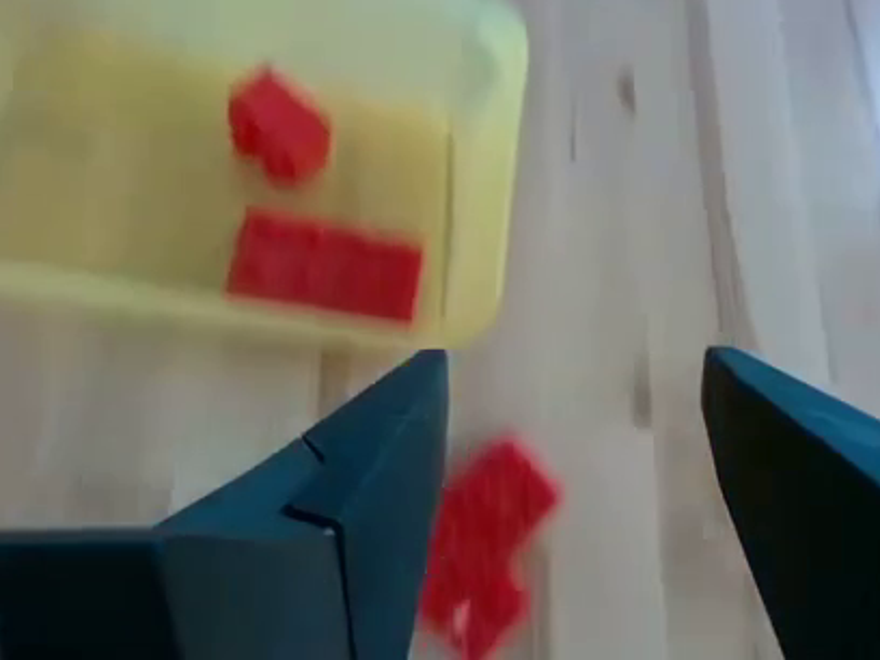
the yellow tray seen at <484, 83> horizontal side vs hand = left
Camera frame vertical offset sign from the tool axis for the yellow tray seen at <484, 83> = up
estimated depth of the yellow tray seen at <484, 83> = 266 mm
